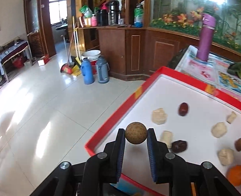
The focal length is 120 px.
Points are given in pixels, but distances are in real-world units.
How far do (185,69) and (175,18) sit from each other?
113.8 centimetres

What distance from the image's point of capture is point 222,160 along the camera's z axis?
0.389ft

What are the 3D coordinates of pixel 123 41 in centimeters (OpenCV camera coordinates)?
(2.1, -67.0, 136.6)

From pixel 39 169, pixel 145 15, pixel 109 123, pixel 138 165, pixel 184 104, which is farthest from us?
pixel 145 15

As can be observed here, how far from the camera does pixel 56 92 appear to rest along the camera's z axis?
161.8 cm

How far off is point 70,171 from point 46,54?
3.73m

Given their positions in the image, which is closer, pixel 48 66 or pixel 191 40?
pixel 191 40

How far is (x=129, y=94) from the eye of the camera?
4.873 ft

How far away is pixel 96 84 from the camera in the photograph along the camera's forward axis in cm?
169.3

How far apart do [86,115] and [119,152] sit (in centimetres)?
123.7

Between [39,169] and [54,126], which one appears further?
[54,126]

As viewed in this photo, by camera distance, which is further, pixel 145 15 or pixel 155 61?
pixel 155 61

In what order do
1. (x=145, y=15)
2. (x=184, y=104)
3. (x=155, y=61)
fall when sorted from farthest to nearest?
(x=155, y=61) → (x=145, y=15) → (x=184, y=104)

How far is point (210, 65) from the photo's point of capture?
41.7 centimetres

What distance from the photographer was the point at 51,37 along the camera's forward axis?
274.6cm

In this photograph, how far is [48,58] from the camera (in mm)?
2850

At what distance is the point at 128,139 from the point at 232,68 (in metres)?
0.54

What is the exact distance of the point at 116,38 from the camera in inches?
54.71

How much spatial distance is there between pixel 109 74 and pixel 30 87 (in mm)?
1480

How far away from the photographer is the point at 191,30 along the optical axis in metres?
1.05

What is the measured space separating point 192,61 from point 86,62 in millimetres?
1350

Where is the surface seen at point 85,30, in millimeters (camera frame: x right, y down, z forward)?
(-580, -1050, 1688)

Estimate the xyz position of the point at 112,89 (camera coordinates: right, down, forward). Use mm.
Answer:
(-103, -118, 1596)
